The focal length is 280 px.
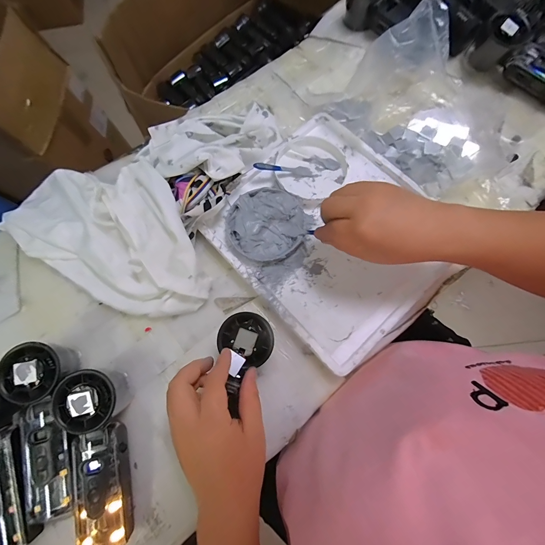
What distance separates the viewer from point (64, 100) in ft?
2.637

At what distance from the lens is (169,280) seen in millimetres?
331

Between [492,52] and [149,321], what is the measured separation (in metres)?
0.606

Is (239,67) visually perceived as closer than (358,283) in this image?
No

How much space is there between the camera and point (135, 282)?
0.346 m

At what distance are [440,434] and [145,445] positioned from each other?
293 millimetres

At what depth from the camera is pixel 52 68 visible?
769mm

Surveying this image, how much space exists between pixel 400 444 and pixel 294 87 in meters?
0.495

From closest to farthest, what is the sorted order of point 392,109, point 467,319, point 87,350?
point 87,350 < point 392,109 < point 467,319

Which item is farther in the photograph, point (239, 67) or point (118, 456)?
point (239, 67)

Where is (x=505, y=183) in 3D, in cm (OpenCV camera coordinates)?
(32.3, -12.4, 39.1)

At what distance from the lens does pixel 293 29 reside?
0.896 metres

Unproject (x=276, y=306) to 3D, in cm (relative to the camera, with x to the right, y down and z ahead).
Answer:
(0.4, 4.1, 33.8)

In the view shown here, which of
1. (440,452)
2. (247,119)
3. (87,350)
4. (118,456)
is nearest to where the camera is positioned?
(440,452)

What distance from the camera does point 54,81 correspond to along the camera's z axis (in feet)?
2.538

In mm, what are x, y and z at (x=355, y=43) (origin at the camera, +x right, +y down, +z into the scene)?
(136, -375, 461)

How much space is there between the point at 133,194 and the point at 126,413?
0.256 m

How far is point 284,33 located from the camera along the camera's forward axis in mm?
900

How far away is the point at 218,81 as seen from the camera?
0.855 meters

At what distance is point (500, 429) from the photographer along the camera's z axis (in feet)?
0.564

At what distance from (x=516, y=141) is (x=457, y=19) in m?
0.197

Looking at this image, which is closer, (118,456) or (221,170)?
(118,456)

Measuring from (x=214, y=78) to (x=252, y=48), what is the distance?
15.1cm
